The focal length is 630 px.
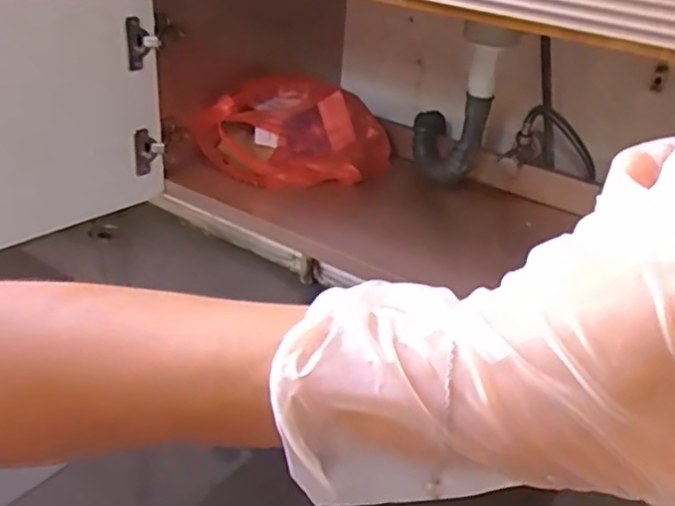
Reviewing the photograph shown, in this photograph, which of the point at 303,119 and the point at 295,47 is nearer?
the point at 303,119

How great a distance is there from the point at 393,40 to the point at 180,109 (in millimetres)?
384

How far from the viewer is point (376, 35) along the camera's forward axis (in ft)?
3.434

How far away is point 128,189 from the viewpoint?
85.9 centimetres

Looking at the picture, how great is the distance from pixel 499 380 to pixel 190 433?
4.03 inches

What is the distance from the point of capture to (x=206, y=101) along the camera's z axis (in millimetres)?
880

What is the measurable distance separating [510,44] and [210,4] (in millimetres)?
459

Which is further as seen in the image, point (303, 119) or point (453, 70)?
point (453, 70)

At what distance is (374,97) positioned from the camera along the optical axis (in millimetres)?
1128

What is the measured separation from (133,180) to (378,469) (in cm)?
75.1

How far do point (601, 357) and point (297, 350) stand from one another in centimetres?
7.6

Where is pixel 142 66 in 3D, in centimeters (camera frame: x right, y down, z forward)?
(-23.0, -22.2, 77.3)

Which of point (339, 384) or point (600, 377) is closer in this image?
point (600, 377)

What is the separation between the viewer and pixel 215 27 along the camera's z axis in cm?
101.1

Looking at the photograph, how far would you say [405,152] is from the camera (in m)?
1.063

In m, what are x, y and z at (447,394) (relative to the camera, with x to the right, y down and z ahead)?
(0.027, 0.034, 0.152)

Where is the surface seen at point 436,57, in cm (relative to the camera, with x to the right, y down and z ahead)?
(16.6, -32.4, 103.9)

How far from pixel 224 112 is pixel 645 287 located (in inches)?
31.34

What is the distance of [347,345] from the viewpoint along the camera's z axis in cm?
16.8

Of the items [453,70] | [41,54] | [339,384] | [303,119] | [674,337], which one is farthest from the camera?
[453,70]

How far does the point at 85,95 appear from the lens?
0.747m

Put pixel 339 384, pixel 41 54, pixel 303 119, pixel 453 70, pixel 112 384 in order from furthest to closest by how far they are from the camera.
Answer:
pixel 453 70 → pixel 303 119 → pixel 41 54 → pixel 112 384 → pixel 339 384

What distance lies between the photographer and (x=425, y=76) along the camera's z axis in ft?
3.510
